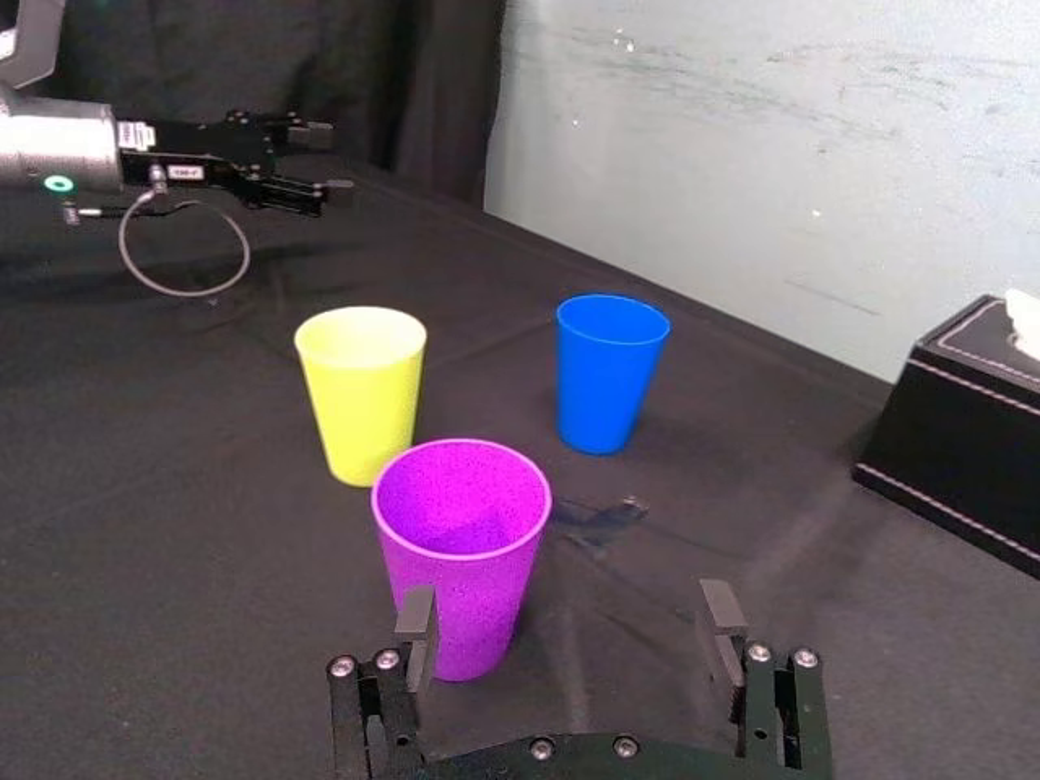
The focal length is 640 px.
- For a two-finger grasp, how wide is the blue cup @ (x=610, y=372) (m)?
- 0.054 m.
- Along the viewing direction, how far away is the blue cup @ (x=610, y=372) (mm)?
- 349 mm.
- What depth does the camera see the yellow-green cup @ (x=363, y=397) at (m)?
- 0.305 m.
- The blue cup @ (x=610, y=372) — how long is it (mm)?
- 96 mm.
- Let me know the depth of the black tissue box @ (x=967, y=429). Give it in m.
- 0.333 m.
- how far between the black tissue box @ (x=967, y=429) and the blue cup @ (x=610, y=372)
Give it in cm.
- 18.9 cm.
